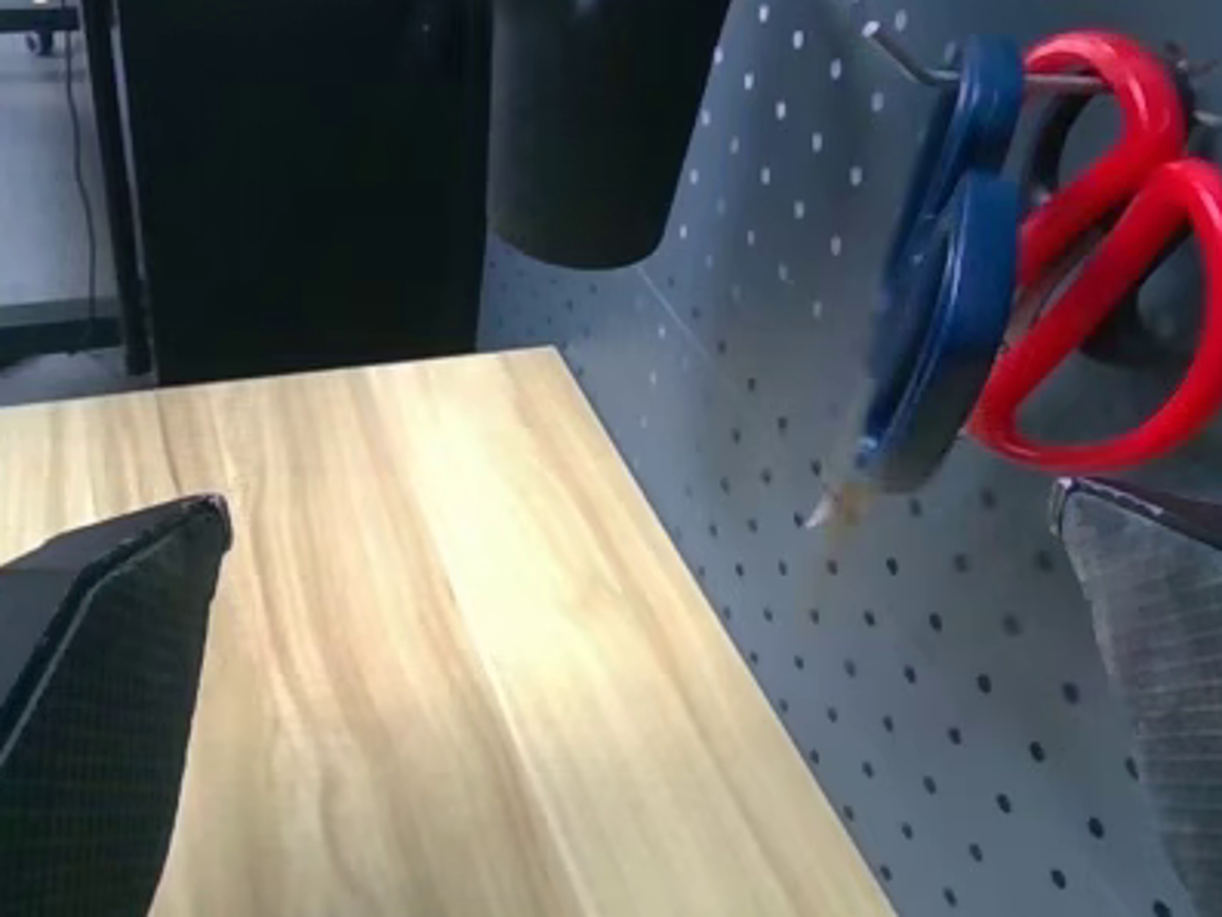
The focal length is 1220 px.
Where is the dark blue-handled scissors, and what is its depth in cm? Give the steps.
Pixel: (955, 250)
Opposite edges: (916, 483), (988, 37)
Size in the image = √((988 - 916)² + (483 - 37)²) = 452 px
Real size ≈ 8.2 cm
Distance from the camera = focal length · real size / size in the image = 1220 · 8.2 / 452 = 22.1 cm
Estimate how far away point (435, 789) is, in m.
0.420
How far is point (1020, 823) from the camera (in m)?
0.328
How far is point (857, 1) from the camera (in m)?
0.349
